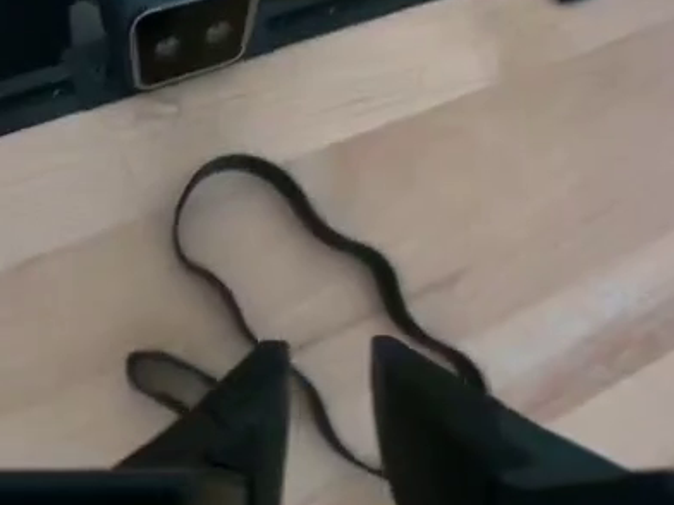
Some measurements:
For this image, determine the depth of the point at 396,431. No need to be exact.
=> Approximately 9 centimetres.
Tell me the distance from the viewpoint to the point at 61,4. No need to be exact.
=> It's roughly 20 centimetres from the lens.
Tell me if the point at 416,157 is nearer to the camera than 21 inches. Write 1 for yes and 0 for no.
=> 1
